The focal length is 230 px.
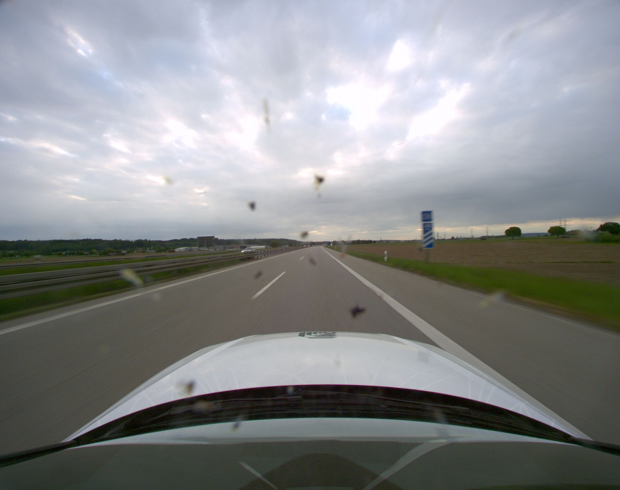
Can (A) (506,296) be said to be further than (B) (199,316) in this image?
Yes

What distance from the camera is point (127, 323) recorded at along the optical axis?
4613 mm

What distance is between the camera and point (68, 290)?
24.6ft

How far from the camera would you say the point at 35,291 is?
19.4 ft

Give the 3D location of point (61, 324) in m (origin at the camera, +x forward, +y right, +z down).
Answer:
(4.56, -4.97, 1.57)

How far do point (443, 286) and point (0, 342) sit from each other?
1074 cm

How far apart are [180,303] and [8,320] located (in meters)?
3.22

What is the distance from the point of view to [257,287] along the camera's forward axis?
330 inches

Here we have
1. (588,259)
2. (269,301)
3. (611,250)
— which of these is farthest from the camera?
(611,250)

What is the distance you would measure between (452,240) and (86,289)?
53.8ft

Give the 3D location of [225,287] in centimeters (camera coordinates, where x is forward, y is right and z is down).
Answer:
(861, -329, 160)

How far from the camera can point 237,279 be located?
10.6 meters

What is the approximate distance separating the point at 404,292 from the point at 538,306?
10.0ft

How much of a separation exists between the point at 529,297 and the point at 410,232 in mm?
8106

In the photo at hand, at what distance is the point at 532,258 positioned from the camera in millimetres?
34987

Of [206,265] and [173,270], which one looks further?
[206,265]

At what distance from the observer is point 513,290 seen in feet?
21.3

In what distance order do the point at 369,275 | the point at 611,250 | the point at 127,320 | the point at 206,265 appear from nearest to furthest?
1. the point at 127,320
2. the point at 369,275
3. the point at 206,265
4. the point at 611,250

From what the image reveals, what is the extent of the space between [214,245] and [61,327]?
52208mm

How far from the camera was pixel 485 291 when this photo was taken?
7.26m

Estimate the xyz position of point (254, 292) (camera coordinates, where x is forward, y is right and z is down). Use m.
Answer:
(7.53, -1.95, 1.57)

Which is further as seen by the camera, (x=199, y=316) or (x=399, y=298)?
(x=399, y=298)

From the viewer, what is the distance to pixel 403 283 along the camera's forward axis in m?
8.82
